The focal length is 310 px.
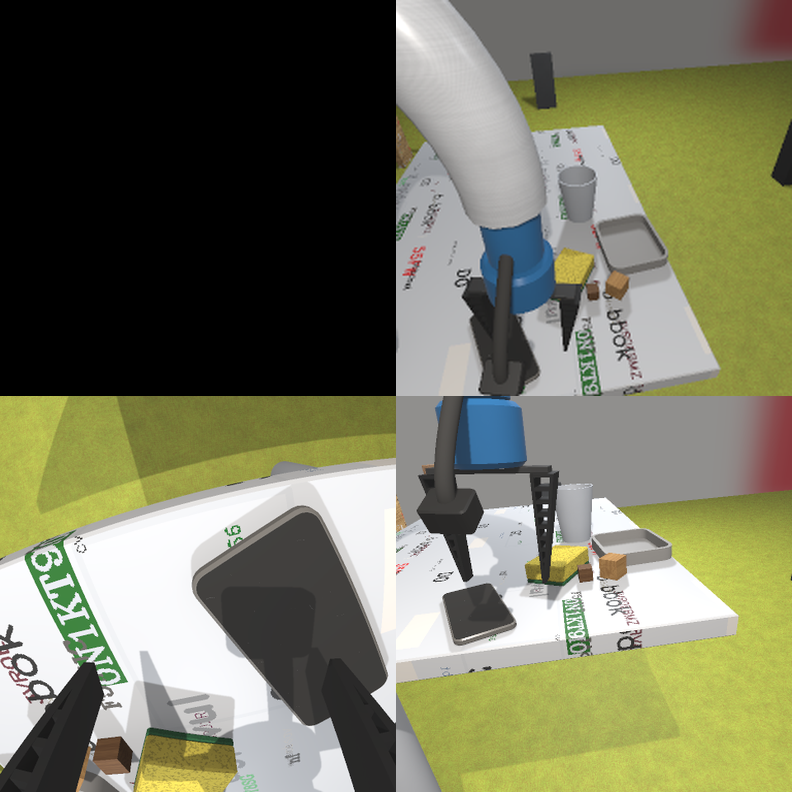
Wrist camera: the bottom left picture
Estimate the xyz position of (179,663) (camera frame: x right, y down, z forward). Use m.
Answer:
(-0.011, 0.041, 0.178)

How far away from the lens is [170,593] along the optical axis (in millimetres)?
157

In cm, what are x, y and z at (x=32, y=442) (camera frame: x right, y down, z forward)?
(-51.8, -46.4, 77.0)

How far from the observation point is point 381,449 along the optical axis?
0.790m

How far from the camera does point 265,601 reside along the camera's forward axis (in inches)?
5.95

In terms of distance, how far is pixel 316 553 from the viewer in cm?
13.9

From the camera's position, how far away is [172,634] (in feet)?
0.554

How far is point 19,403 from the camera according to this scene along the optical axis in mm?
707

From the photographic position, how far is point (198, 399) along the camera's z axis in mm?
740

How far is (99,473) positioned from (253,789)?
2.852 feet

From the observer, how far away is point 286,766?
24.1cm

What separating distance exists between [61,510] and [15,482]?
0.642 ft

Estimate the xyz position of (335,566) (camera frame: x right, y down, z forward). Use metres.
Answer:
(0.069, -0.014, 0.143)

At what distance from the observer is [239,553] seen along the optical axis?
0.456ft
